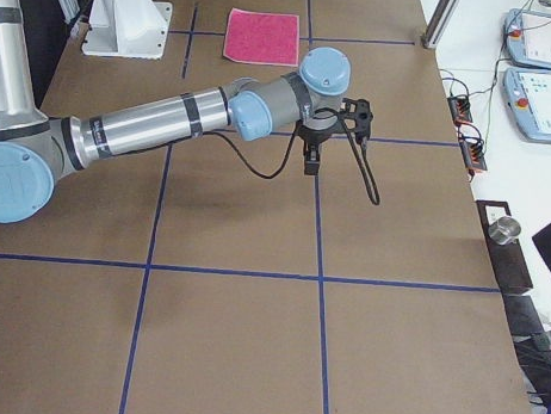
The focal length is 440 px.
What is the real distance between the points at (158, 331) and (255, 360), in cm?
21.5
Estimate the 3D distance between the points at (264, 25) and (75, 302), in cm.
102.7
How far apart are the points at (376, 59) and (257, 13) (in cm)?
43.0
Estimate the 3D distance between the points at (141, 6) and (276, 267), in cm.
89.0
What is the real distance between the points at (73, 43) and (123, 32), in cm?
18.8
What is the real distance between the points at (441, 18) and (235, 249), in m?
0.938
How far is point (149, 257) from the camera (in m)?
1.032
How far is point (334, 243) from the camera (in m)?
1.054
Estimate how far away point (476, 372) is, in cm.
89.2
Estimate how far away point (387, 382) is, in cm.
88.5
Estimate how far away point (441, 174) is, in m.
1.159
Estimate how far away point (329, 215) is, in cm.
109.5
